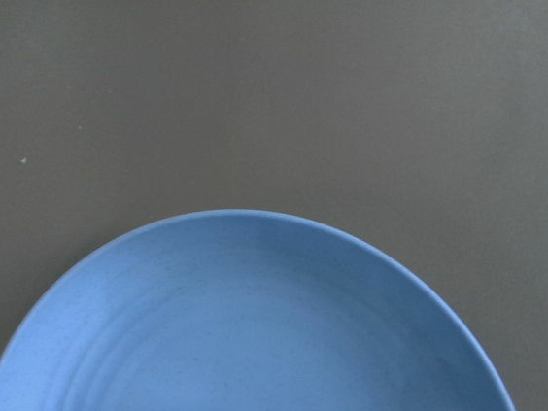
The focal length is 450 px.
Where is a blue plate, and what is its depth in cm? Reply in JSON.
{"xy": [215, 335], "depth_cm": 21.2}
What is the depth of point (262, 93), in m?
0.22
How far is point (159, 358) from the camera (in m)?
0.21
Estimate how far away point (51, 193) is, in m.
0.23
